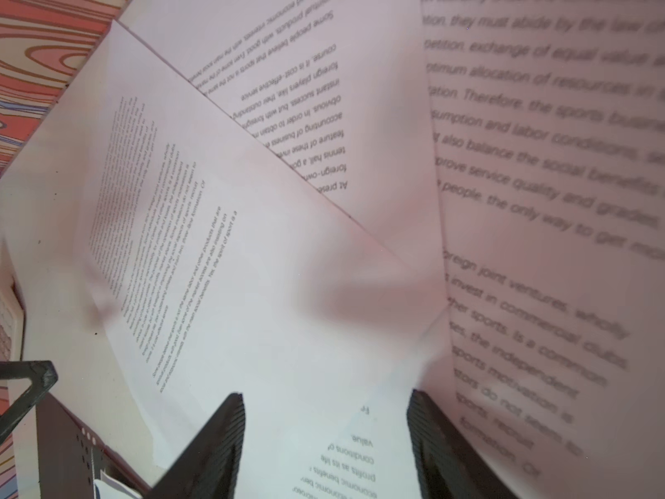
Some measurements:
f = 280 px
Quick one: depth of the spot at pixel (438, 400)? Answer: Roughly 98 mm.
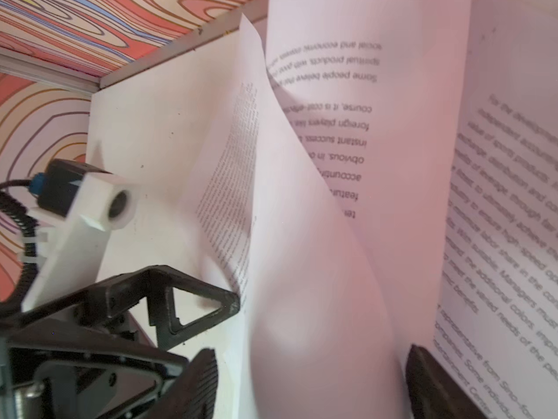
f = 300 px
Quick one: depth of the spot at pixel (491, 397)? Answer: Roughly 125 mm.
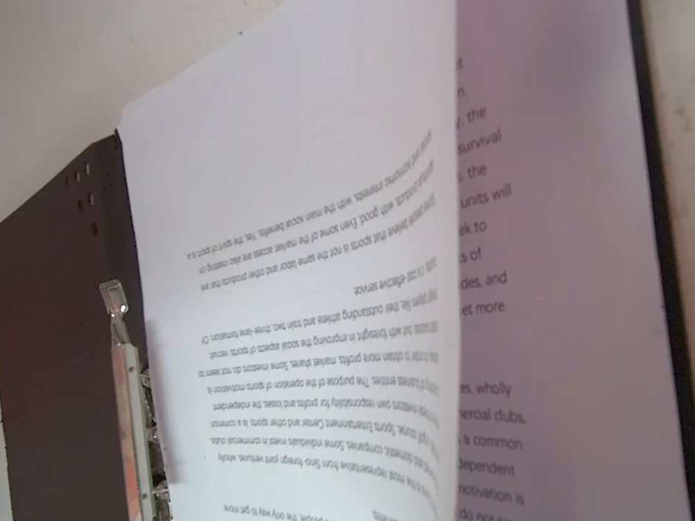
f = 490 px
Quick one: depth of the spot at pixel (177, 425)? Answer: Roughly 233 mm.
